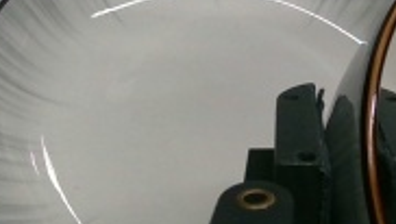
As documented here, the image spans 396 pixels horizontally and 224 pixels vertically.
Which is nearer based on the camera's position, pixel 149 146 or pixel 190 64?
pixel 149 146

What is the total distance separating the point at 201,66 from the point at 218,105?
0.020 m

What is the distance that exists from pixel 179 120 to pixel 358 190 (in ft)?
0.394

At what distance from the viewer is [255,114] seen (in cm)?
19.4

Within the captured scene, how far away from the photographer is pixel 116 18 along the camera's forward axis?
20.3 centimetres

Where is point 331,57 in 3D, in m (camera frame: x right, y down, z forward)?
(0.062, -0.025, 0.212)

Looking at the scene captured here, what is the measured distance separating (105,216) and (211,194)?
1.43 inches

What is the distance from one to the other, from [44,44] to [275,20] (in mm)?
98

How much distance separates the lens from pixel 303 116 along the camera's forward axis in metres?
0.089

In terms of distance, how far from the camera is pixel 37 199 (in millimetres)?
157

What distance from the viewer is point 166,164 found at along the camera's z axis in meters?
0.179

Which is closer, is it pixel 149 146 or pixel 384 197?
pixel 384 197

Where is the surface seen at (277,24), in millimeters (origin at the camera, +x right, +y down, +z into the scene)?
(37, -41, 216)

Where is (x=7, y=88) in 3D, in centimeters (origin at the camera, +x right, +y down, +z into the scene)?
(-6.1, -0.8, 16.8)

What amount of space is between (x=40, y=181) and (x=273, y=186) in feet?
0.351

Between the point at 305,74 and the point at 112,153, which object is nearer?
the point at 112,153

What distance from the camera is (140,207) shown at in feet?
0.550

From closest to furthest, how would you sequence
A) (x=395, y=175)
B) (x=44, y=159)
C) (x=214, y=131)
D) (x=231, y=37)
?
(x=395, y=175)
(x=44, y=159)
(x=214, y=131)
(x=231, y=37)

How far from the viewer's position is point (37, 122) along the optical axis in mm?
172

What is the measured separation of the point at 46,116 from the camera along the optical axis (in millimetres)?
175

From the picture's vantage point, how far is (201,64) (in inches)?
8.01

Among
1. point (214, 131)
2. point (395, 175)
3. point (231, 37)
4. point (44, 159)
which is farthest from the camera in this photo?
point (231, 37)

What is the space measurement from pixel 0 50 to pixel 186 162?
72 millimetres
